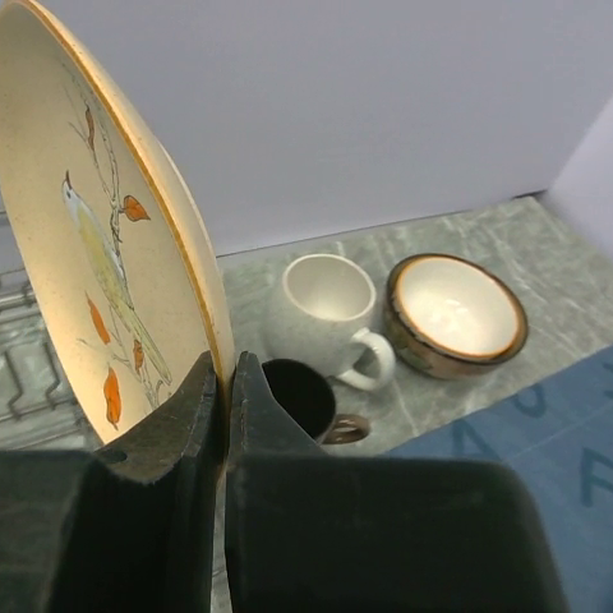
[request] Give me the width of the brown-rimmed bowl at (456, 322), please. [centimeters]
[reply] Probably around 13.2 cm.
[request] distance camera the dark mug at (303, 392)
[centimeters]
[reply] It's 36.9 cm away.
